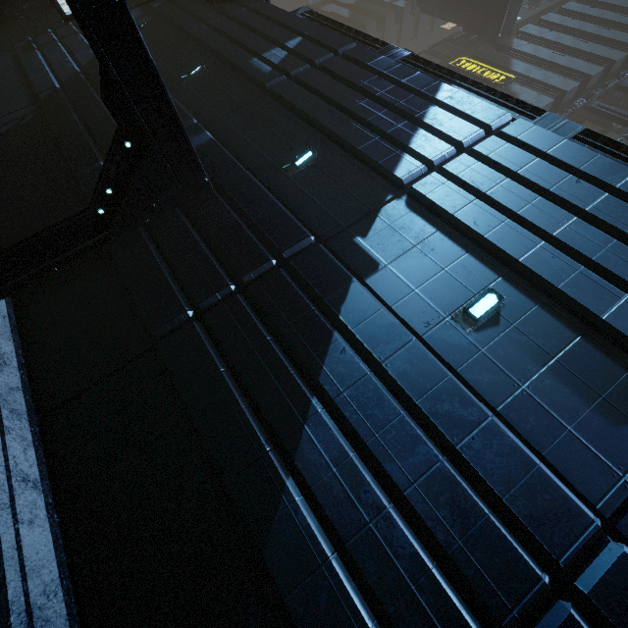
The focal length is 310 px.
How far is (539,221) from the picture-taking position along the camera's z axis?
597 cm

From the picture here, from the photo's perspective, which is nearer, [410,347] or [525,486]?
[525,486]

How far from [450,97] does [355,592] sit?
10.5 meters

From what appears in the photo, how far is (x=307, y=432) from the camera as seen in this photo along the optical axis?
4.57 m

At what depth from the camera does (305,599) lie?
3.67 m

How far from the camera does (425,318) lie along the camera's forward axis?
5480mm

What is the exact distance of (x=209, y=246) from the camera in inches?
271

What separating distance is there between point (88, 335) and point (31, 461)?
2.25m

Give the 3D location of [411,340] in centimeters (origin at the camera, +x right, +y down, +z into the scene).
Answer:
(158, 44, 508)

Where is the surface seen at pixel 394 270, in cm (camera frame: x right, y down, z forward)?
(156, -84, 604)

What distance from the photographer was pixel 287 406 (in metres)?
4.78

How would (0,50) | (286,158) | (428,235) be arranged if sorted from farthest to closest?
(0,50) > (286,158) > (428,235)

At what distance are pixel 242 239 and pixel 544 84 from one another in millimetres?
31170

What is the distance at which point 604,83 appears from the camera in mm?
25078

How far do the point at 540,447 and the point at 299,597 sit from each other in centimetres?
367

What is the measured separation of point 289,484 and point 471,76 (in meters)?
33.4

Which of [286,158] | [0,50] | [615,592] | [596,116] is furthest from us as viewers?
[596,116]

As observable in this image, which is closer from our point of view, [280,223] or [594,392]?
[594,392]

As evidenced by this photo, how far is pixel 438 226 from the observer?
254 inches

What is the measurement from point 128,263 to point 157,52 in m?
10.9

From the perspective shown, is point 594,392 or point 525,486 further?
point 594,392

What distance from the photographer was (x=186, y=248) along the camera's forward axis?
6.62m

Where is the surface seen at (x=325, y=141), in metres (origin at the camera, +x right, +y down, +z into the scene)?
(0.30, -4.52, 8.25)
